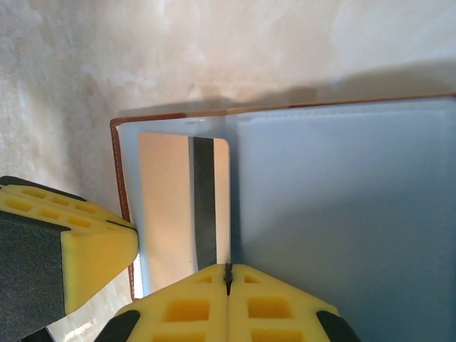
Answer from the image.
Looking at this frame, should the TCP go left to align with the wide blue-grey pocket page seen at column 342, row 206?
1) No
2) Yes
1)
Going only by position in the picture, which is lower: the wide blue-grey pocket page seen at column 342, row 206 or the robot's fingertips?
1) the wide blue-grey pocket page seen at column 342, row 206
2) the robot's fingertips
2)
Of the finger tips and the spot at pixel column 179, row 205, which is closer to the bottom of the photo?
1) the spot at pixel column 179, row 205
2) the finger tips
2)
